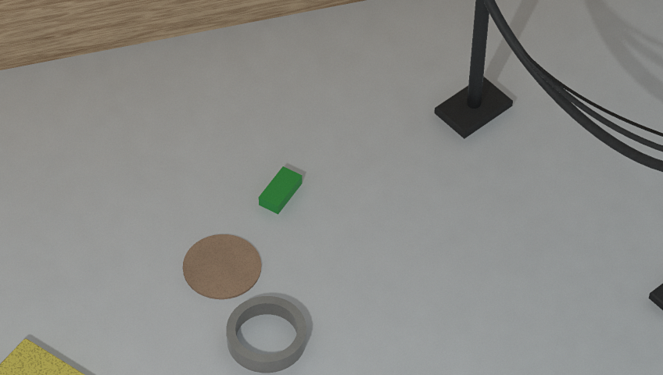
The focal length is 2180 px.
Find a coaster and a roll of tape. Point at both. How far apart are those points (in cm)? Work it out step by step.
Coaster: at (221, 266), depth ≈ 275.1 cm
Roll of tape: at (268, 308), depth ≈ 270.2 cm
Difference in the image plane ≈ 7.9 cm
Depth difference = 275.1 − 270.2 = 4.9 cm
Straight-line distance = √(difference in the image plane² + depth difference²) = √(7.9² + 4.9²) = 9.3 cm
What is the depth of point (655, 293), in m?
2.717
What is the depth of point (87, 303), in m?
2.720
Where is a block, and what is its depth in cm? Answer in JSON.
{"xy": [280, 190], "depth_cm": 281.2}
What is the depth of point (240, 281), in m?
2.737
